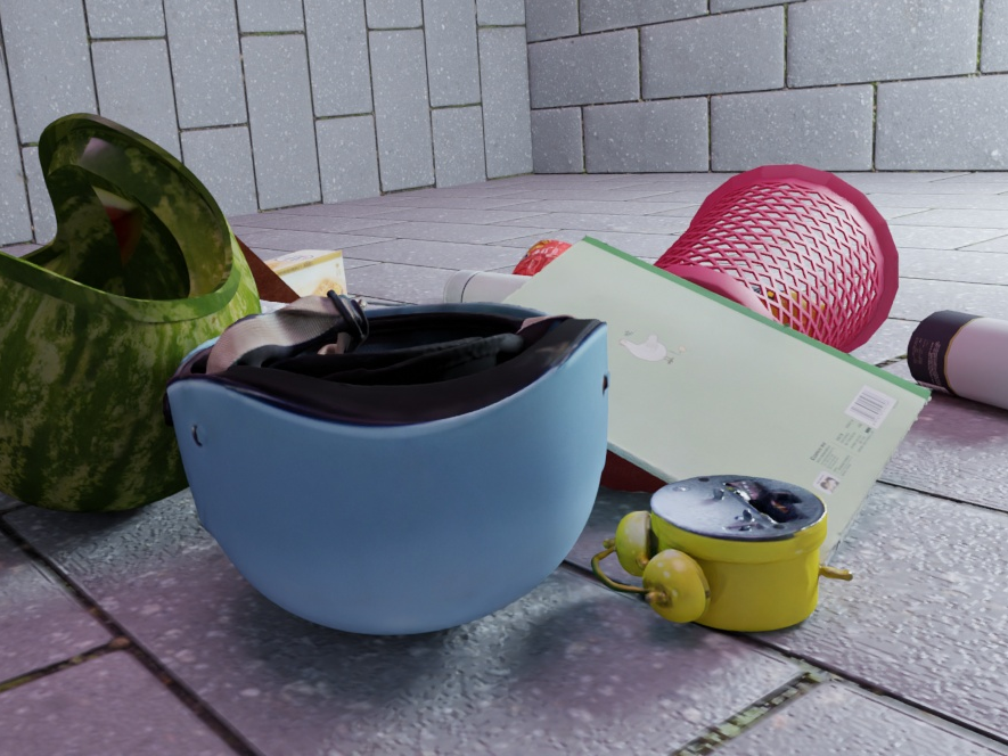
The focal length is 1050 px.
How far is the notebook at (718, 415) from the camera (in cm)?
65.7
